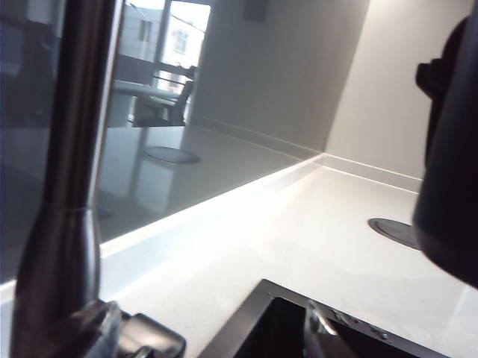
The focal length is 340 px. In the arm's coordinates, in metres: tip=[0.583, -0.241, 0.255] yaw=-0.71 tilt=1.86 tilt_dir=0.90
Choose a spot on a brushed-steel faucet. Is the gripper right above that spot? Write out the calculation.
Brushed-steel faucet: pixel (71, 187)
Spot straight below the gripper: below the image
Gap right in the image ≈ -0.075 m
Gap up in the image ≈ 0.072 m
Image right, in the arm's axes = (cos(yaw), sin(yaw)) = (cos(-0.71), sin(-0.71)) = (0.758, -0.652)
Image up, in the arm's axes = (-sin(yaw), cos(yaw)) = (0.652, 0.758)
Move = gap right × image right + gap up × image up = -0.075 × (0.758, -0.652) + 0.072 × (0.652, 0.758) = (-0.010, 0.103) m
Target = tip + move = (0.583, -0.241) + (-0.010, 0.103) = (0.573, -0.138) m
Distance to move = √((-0.010)² + 0.103²) = 0.103 m
Lined up (within 0.02 m)? 0.103 ≥ 0.02, so no
